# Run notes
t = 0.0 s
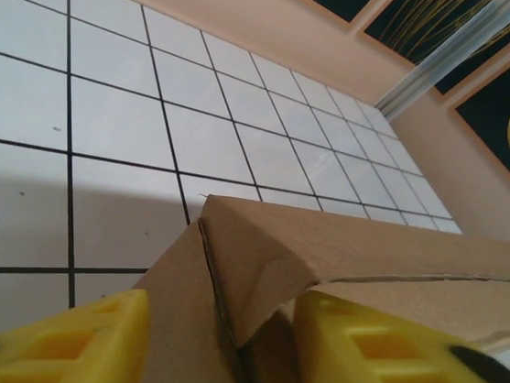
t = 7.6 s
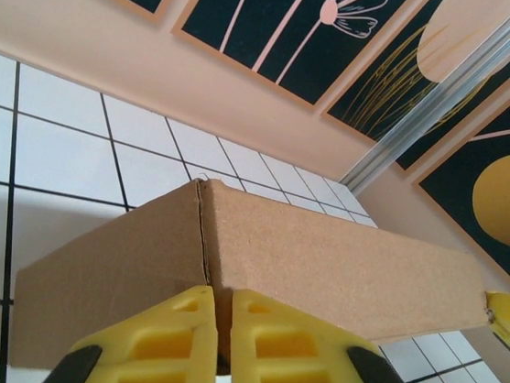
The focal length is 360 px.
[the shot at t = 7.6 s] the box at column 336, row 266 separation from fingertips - 6.3 centimetres
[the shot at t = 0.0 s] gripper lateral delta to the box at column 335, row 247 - 3.2 centimetres right
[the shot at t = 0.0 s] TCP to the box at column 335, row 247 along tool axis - 1.3 centimetres
